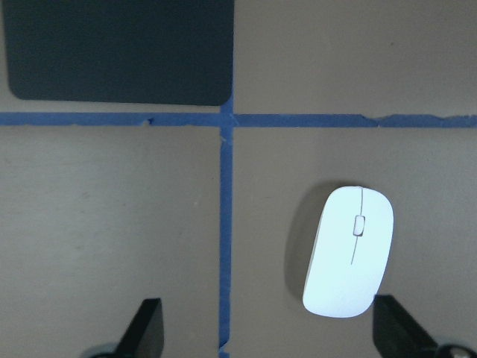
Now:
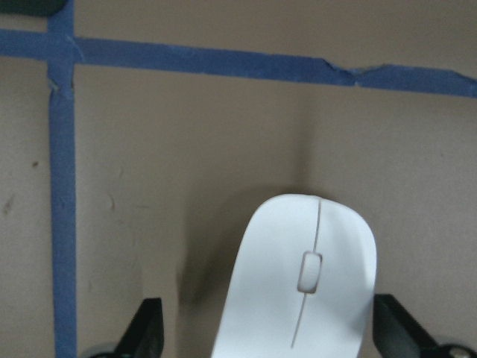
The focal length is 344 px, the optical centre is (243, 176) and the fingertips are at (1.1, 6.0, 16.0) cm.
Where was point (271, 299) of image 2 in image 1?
[341, 240]
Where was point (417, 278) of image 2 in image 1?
[417, 228]
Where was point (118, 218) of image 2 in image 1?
[254, 204]
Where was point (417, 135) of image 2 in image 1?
[413, 150]
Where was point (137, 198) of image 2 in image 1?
[264, 193]
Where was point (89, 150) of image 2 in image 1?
[239, 170]
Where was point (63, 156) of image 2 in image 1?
[227, 174]
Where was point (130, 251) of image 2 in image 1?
[260, 221]
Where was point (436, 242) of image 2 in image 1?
[427, 207]
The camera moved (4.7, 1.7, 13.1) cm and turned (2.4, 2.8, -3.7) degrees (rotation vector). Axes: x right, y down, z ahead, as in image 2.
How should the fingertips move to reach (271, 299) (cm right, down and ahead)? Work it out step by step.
In image 1: (341, 240)
Lens distortion: small
Corrected for the turn = (341, 240) rotated by (-2.4, -2.8, 3.7) degrees = (319, 260)
Disparity in x = 319 − 271 = 48 px
Pixels from centre = 319 − 243 = 76 px
Depth = (focal length × move right − pixels from centre × move ahead) ÷ disparity = (344 × 4.7 − 76 × 13.1) ÷ 48 = (1616.8 − 995.6) ÷ 48 = 621.2 ÷ 48 = 12.9 cm
Right of the camera = (x − centre x) × depth ÷ focal length = (271 − 243) × 12.9 ÷ 344 = 1.1 cm
Down from the camera = (y − centre y) × depth ÷ focal length = (299 − 176) × 12.9 ÷ 344 = 4.6 cm
Offset = (right, down, depth) − fingertips = (1.1, 4.6, 12.9) − (1.1, 6.0, 16.0) = (0.0, -1.4, -3.1) cm
Between the fingers? maybe
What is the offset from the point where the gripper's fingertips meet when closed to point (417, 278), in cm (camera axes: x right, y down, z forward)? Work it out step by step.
In image 1: (417, 228)
Lens distortion: small
Corrected for the turn = (417, 228) rotated by (-2.4, -2.8, 3.7) degrees = (394, 252)
Disparity in y = 252 − 278 = -26 px
Pixels from centre = 252 − 176 = 76 px
Depth = (focal length × move down − pixels from centre × move ahead) ÷ disparity = (344 × 1.7 − 76 × 13.1) ÷ (-26) = (584.8 − 995.6) ÷ (-26) = -410.8 ÷ (-26) = 15.8 cm
Right of the camera = (x − centre x) × depth ÷ focal length = (417 − 243) × 15.8 ÷ 344 = 8.0 cm
Down from the camera = (y − centre y) × depth ÷ focal length = (278 − 176) × 15.8 ÷ 344 = 4.7 cm
Offset = (right, down, depth) − fingertips = (8.0, 4.7, 15.8) − (1.1, 6.0, 16.0) = (6.9, -1.3, -0.2) cm
Between the fingers? no
